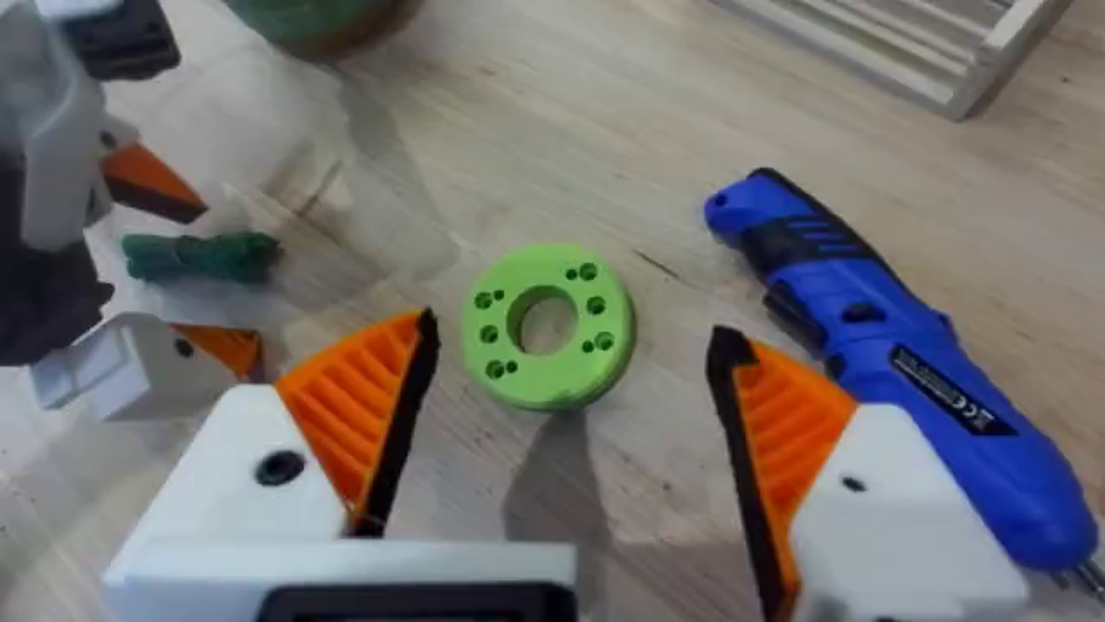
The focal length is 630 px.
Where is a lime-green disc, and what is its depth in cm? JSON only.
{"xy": [549, 323], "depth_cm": 33.8}
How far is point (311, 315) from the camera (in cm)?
37.6
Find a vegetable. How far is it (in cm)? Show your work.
Pixel: (201, 258)
Edges: (126, 258), (278, 258)
Size in pixels = 278 - 126 = 152 px
Physical size ≈ 9.4 cm
Distance from the camera = focal length * physical size / size in pixels = 630 * 9.4 / 152 = 39.0 cm
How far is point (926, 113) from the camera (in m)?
0.334
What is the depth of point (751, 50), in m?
0.370
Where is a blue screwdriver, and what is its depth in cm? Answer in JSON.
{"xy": [898, 370], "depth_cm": 25.5}
